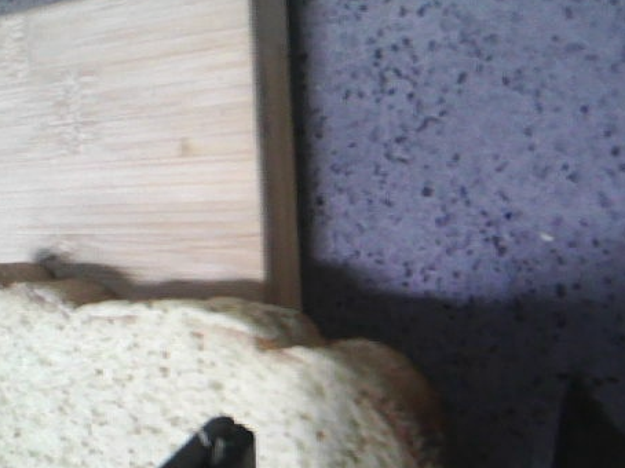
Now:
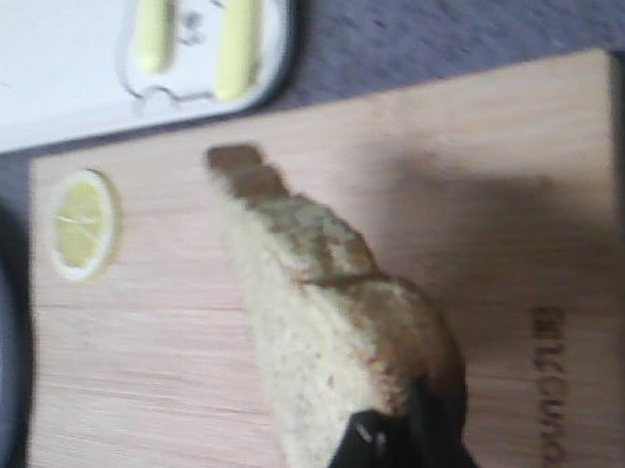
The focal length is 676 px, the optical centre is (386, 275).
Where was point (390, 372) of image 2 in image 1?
moved
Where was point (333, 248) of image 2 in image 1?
moved
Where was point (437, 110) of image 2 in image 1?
[62, 41]
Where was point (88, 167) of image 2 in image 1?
out of view
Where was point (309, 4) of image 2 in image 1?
out of view
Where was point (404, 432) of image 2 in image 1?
on the gripper
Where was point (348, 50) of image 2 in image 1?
out of view
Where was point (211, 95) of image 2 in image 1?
out of view
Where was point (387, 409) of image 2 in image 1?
moved
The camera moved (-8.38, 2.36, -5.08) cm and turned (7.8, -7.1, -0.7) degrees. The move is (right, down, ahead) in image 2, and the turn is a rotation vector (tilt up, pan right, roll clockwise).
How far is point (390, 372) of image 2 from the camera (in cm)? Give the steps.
Match in image 1: it moved, so can't triangulate
Estimated depth ≈ 11.5 cm
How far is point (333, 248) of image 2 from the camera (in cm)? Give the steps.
Match in image 1: it moved, so can't triangulate
Estimated depth ≈ 14.4 cm
